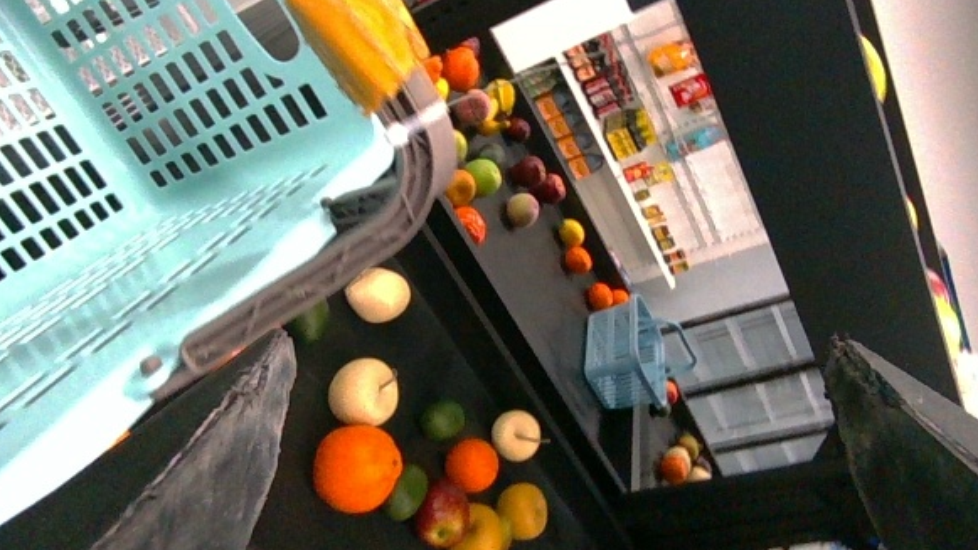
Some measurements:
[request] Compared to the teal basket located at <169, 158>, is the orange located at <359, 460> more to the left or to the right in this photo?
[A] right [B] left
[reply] A
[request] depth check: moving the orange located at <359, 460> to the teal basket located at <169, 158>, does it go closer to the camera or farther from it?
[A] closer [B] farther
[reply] A
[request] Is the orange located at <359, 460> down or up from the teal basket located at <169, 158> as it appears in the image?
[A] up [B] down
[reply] B
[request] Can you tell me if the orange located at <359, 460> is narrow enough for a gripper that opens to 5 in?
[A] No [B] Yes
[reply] B
